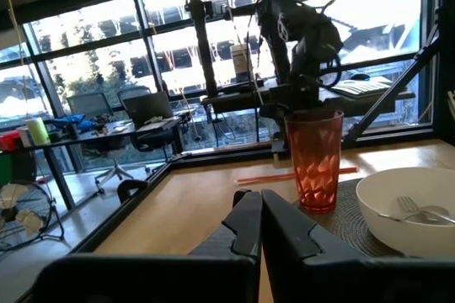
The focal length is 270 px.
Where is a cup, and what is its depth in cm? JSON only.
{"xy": [314, 124], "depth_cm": 42.5}
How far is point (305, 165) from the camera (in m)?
0.452
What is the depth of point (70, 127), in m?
2.434
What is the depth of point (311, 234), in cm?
6.7
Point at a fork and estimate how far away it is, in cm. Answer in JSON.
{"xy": [408, 205], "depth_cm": 41.1}
